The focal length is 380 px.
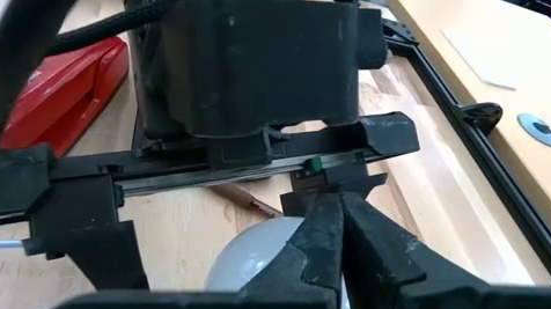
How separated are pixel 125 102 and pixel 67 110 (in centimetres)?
6.1

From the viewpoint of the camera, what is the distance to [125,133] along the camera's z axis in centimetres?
32.9

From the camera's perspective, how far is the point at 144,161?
0.471 feet

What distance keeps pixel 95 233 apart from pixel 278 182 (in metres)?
0.225

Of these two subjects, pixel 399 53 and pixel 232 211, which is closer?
pixel 232 211

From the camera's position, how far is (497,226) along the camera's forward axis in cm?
38.4

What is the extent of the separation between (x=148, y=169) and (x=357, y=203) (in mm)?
82

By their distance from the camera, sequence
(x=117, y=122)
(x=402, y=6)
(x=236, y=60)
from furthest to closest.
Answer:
(x=402, y=6), (x=117, y=122), (x=236, y=60)

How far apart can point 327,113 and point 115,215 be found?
76 millimetres

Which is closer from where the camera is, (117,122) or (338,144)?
(338,144)

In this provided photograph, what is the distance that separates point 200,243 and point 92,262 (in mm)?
158

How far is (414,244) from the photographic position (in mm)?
71

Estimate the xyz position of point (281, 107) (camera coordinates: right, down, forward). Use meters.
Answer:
(0.002, -0.012, 0.098)

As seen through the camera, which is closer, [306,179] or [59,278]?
[306,179]

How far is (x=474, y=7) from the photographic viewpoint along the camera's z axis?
944 millimetres

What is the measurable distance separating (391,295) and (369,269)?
12 millimetres

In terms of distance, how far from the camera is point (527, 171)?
47.0 centimetres

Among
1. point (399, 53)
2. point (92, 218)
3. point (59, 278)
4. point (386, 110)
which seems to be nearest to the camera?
point (92, 218)

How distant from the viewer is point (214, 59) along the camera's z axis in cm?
9.2

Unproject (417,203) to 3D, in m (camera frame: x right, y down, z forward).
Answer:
(0.144, 0.049, 0.372)

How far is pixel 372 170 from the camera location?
385 millimetres

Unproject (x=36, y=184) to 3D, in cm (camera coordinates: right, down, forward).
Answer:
(-7.0, 0.9, 11.6)

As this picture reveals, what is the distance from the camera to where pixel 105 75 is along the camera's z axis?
0.327 meters
